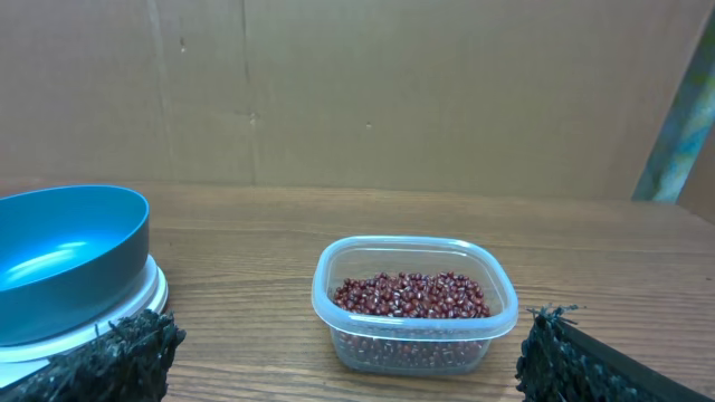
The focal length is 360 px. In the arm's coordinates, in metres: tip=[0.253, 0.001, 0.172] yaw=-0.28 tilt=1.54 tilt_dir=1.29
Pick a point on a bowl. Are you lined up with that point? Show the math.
Bowl: pixel (75, 227)
Going straight down, the gripper lands: below the image
Error right in the image: about -0.282 m
Error up in the image: about 0.243 m
Image right, in the arm's axes = (cos(yaw), sin(yaw)) = (cos(-0.28), sin(-0.28)) = (0.961, -0.276)
Image up, in the arm's axes = (-sin(yaw), cos(yaw)) = (0.276, 0.961)
Move = error right * image right + error up * image up = -0.282 * (0.961, -0.276) + 0.243 * (0.276, 0.961) = (-0.204, 0.311) m
Target = tip + move = (0.253, 0.001) + (-0.204, 0.311) = (0.049, 0.312) m
Distance to move = sqrt((-0.204)^2 + 0.311^2) = 0.372 m
Lined up (within 0.02 m)? 0.372 >= 0.02, so no
